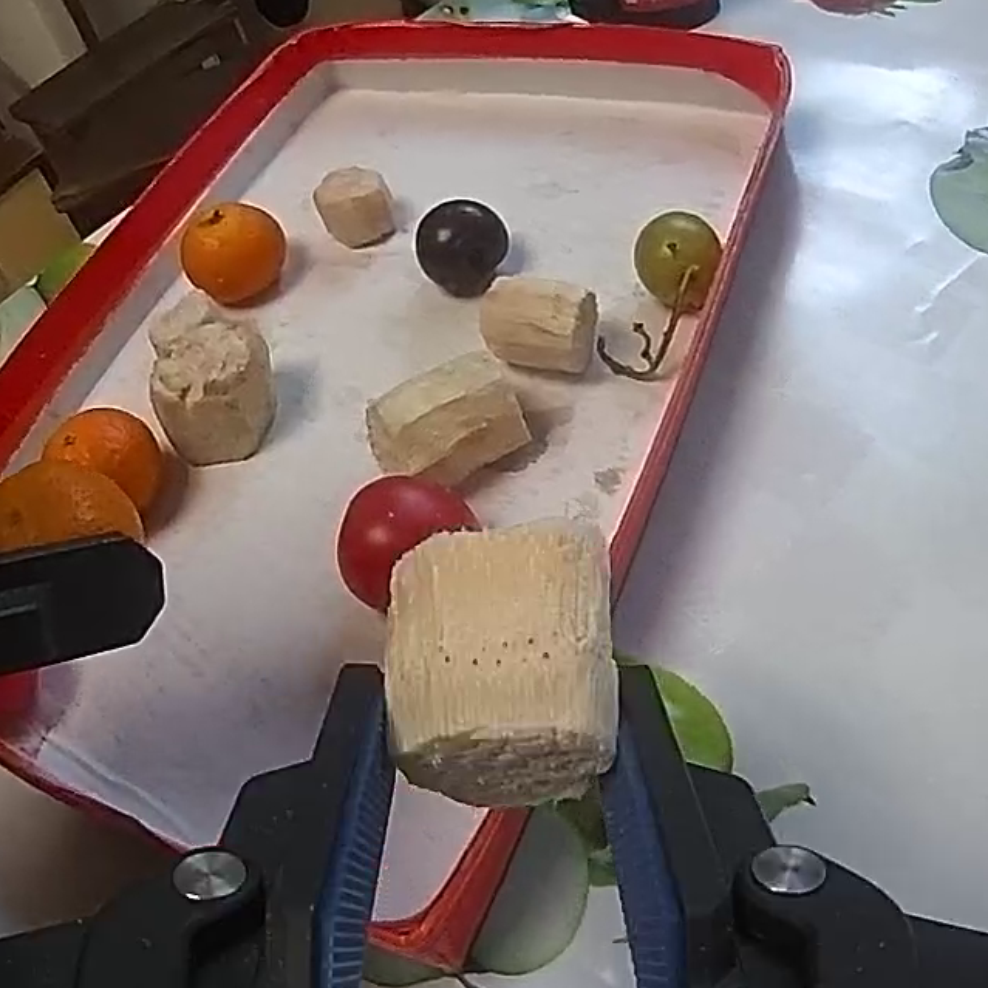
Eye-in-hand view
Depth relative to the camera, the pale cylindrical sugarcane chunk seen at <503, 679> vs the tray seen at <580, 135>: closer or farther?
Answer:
closer
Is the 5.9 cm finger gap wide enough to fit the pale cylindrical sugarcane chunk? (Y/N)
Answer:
Y
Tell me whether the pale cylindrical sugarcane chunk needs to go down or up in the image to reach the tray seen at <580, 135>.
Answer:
up
